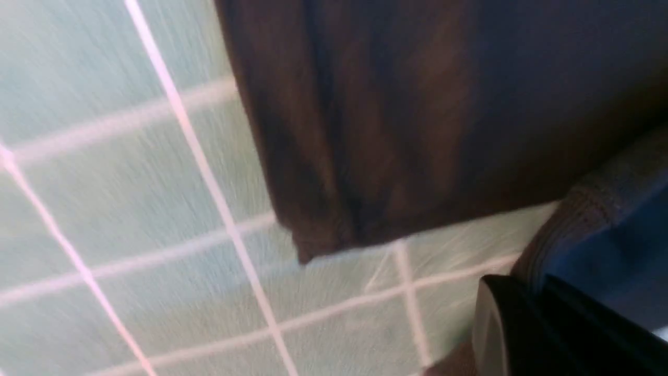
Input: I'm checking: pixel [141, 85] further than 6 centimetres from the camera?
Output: yes
